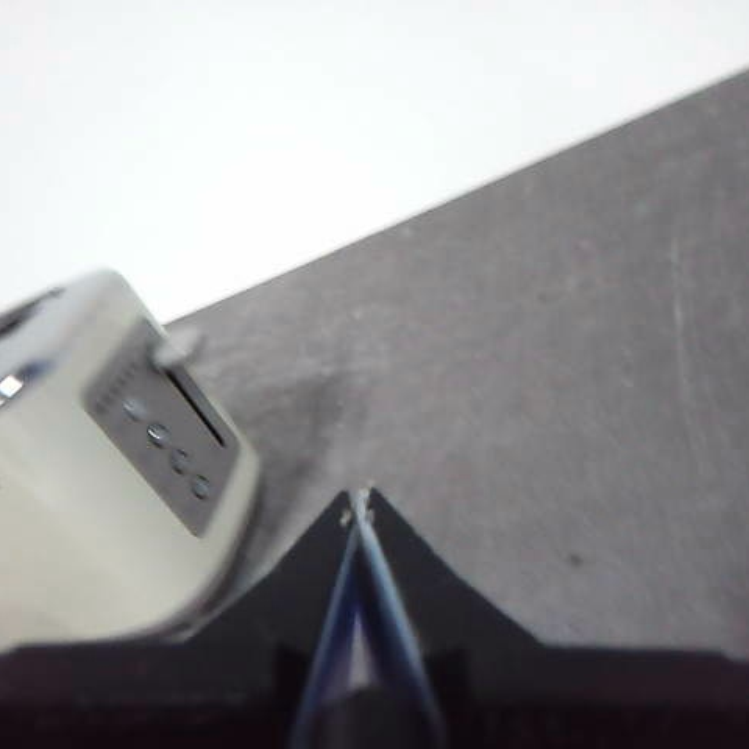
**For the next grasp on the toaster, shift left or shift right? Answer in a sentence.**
The lateral correction needed for the toaster is to the left.

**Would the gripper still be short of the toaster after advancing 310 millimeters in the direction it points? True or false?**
false

